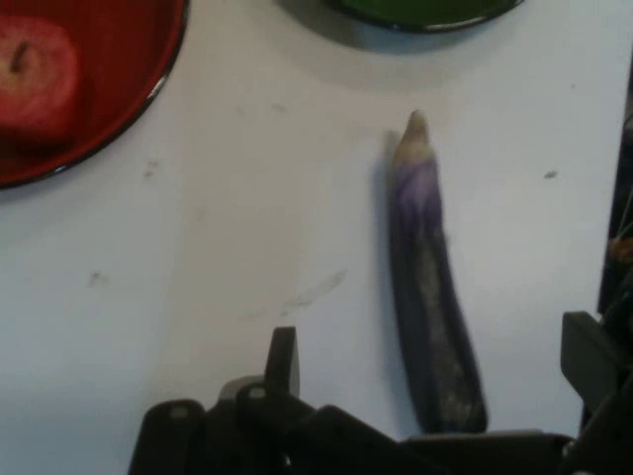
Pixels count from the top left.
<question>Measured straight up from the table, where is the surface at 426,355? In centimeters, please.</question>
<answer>2.9 cm</answer>
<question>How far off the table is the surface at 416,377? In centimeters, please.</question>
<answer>2.0 cm</answer>
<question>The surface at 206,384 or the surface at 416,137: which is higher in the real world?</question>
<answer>The surface at 416,137</answer>
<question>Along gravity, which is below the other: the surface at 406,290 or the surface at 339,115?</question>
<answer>The surface at 339,115</answer>
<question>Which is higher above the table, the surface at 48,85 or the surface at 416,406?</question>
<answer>The surface at 48,85</answer>
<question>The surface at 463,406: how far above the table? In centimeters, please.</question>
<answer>3.2 cm</answer>
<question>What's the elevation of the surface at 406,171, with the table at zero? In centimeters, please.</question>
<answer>3.0 cm</answer>
